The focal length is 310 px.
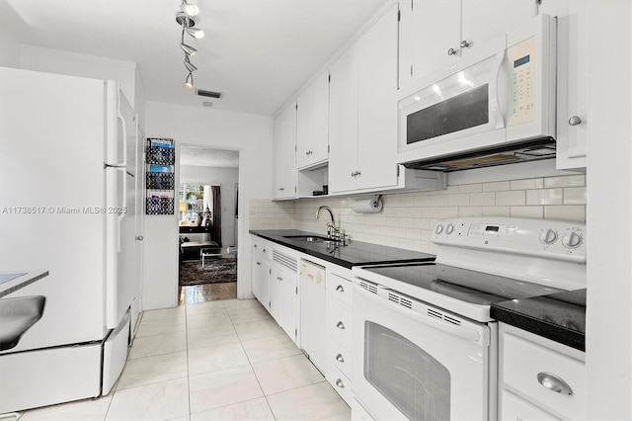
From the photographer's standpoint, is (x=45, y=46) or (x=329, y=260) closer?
(x=329, y=260)

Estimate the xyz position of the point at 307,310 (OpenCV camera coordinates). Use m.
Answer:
(-0.06, 0.75, 2.34)

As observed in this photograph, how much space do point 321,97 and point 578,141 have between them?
222 cm

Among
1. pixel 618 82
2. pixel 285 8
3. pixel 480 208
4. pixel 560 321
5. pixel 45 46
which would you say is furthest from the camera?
pixel 45 46

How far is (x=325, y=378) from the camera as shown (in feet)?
7.03

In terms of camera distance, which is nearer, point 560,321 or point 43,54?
point 560,321

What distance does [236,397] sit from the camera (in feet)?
6.56

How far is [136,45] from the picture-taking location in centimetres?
258

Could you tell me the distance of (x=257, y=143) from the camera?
430cm

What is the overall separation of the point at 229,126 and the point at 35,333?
301cm

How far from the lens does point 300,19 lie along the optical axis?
220 centimetres

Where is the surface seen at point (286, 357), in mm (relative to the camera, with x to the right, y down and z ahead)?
(-236, 1187, 2539)

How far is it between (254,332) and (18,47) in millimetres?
3136

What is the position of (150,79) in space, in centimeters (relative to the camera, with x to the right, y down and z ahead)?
(-169, -134, 321)

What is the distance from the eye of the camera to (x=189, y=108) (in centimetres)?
396

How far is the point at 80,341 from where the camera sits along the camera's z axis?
1.95 meters

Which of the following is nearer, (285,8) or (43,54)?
(285,8)

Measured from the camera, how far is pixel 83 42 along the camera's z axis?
2.56 metres

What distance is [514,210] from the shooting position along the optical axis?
1.53 meters

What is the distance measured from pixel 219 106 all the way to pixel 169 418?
3.35 meters

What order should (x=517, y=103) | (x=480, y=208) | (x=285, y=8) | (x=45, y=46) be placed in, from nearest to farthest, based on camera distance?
(x=517, y=103)
(x=480, y=208)
(x=285, y=8)
(x=45, y=46)

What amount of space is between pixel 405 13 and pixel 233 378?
2.60 metres

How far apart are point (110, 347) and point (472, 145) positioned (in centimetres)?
240
